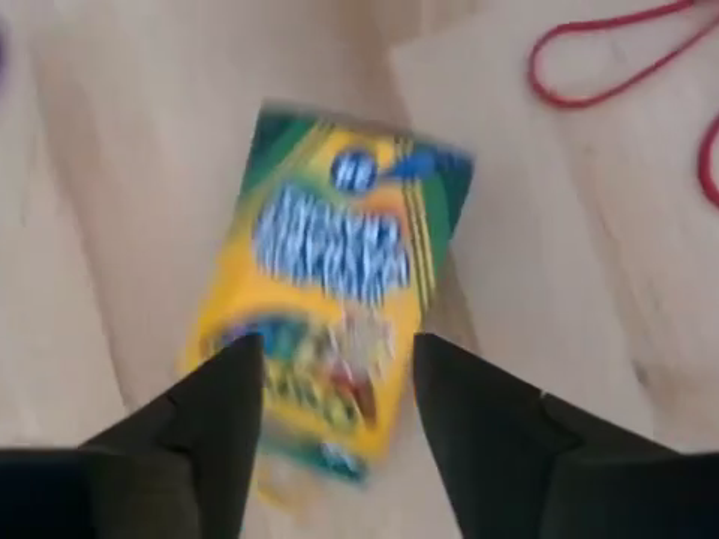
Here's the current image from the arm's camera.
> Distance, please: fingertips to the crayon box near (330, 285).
4.4 centimeters.
